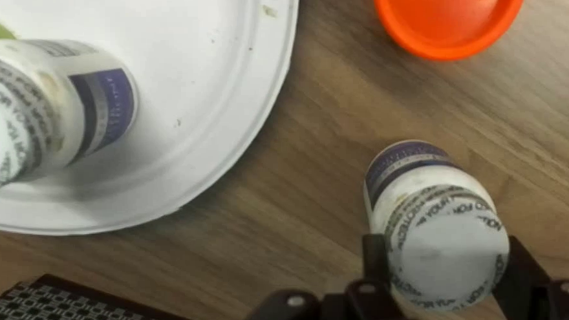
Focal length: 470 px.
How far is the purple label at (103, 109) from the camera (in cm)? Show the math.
Real size ≈ 2.9 cm
Edge pixels: (101, 72), (105, 145)
Apparent size = √((105 − 101)² + (145 − 72)²) = 73 px
Depth = focal length × real size / apparent size = 470 × 2.9 / 73 = 18.7 cm
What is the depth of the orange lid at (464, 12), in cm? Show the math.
Real size ≈ 4.7 cm
Edge pixels: (378, 12), (517, 12)
Apparent size = 517 − 378 = 139 px
Depth = focal length × real size / apparent size = 470 × 4.7 / 139 = 15.9 cm
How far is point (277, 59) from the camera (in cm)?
19.3
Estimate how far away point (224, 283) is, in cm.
24.7
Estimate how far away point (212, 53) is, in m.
0.209
